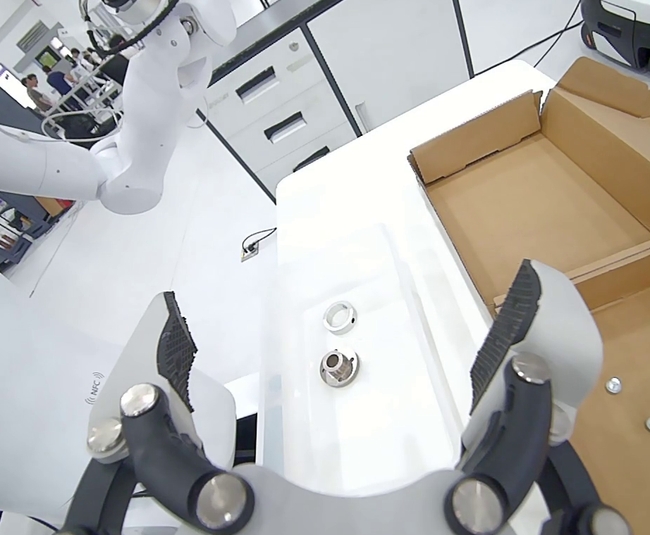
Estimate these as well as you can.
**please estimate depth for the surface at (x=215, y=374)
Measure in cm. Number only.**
158.6

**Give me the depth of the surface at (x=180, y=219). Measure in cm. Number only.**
270.5

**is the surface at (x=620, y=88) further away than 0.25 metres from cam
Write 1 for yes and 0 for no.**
1

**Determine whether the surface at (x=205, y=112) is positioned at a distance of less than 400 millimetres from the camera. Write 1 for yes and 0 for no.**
0

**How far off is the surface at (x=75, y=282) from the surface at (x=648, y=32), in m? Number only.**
4.033

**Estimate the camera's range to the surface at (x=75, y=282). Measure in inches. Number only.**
117.8

